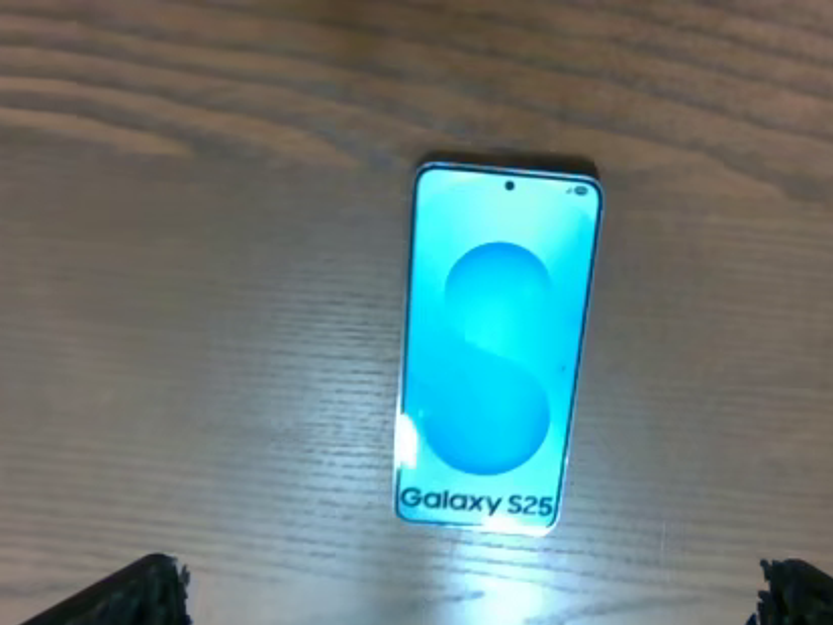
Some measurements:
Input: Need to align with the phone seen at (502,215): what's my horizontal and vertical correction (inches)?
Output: right 0.5 inches, up 0.6 inches
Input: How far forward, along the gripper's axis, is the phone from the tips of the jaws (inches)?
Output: 6.6 inches
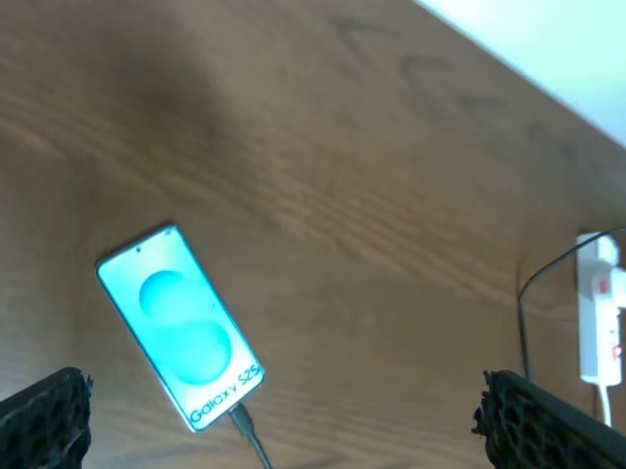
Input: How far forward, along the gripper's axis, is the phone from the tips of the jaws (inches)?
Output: 7.7 inches
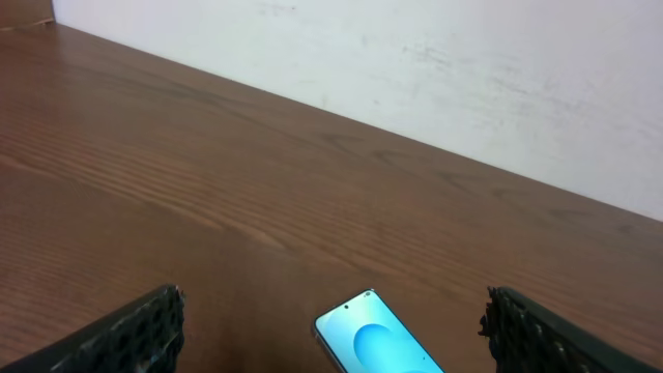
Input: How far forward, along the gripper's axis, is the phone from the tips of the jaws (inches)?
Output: 4.3 inches
